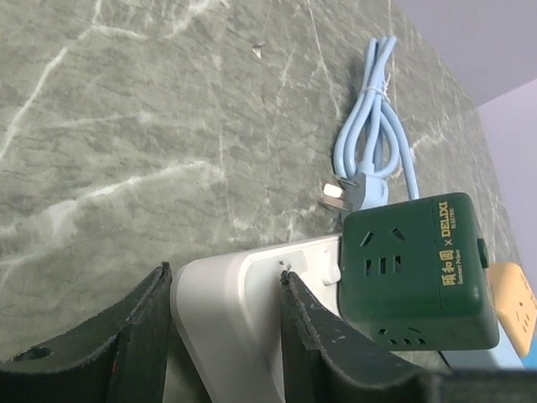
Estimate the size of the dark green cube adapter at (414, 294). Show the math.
True size ~ 6.7 cm
Edges: (401, 202), (423, 350)
Apparent size = sqrt((423 - 401)**2 + (350 - 202)**2) = 150 px
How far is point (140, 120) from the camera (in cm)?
18.8
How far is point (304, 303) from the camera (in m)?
0.110
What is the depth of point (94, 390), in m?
0.064
